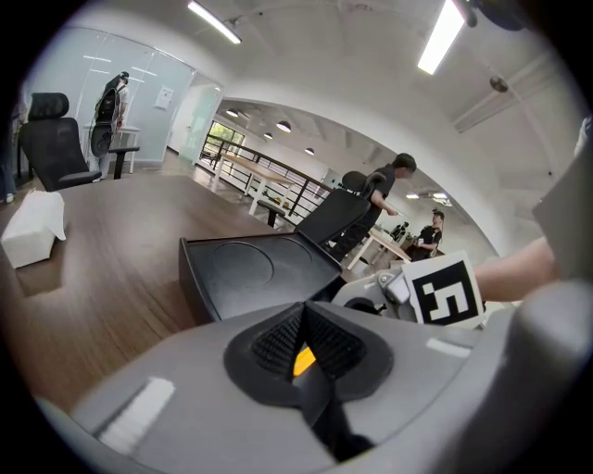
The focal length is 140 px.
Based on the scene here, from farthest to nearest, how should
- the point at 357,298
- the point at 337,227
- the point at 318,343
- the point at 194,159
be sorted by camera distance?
the point at 194,159
the point at 337,227
the point at 357,298
the point at 318,343

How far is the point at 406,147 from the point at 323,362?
2985mm

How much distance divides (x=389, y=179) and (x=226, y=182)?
3.39 meters

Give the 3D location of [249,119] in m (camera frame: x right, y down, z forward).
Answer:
(-1.732, -4.103, 3.935)

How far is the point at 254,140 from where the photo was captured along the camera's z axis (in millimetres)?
4160

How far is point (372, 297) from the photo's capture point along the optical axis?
153 millimetres

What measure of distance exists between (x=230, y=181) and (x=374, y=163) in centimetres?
399.4

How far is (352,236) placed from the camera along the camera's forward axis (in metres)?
1.41

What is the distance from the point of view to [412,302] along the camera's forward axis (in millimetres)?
102

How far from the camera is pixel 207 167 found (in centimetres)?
322.5

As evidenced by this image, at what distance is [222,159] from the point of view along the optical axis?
1833 millimetres

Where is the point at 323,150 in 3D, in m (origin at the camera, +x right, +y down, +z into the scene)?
(0.755, -2.592, 3.806)

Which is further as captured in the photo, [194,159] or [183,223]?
[194,159]

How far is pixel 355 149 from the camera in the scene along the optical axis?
3517 mm

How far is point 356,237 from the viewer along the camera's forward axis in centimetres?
140.1

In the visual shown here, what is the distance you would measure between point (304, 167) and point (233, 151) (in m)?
2.14

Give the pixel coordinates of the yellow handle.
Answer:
(303, 360)

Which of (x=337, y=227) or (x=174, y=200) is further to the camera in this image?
(x=337, y=227)
